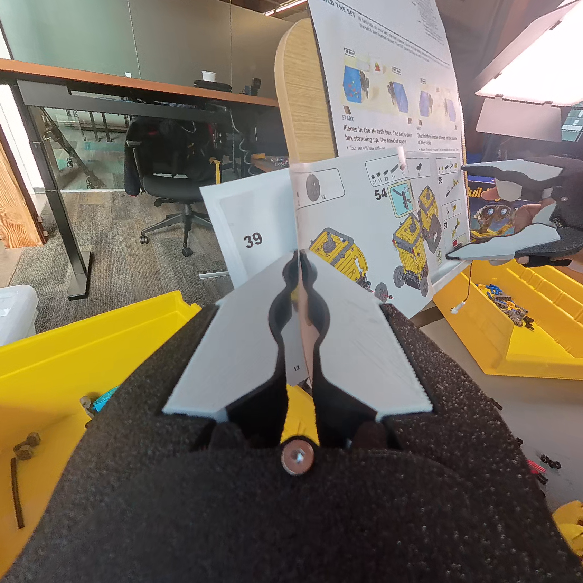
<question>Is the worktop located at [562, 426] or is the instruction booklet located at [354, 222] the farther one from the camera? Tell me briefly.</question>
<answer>The worktop is further away.</answer>
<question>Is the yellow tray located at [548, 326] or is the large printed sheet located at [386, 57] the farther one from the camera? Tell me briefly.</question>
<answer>The yellow tray is further away.</answer>
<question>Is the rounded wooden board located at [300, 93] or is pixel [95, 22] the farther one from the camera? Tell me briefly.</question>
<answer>Pixel [95, 22] is further away.</answer>
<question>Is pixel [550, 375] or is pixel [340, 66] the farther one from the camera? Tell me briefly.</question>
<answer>Pixel [550, 375] is further away.</answer>
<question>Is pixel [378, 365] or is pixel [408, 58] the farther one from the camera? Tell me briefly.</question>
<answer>Pixel [408, 58] is further away.</answer>
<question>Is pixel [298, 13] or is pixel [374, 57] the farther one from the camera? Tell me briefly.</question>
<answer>Pixel [298, 13] is further away.</answer>
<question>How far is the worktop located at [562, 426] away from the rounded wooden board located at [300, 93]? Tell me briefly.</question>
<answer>approx 48.3 cm</answer>
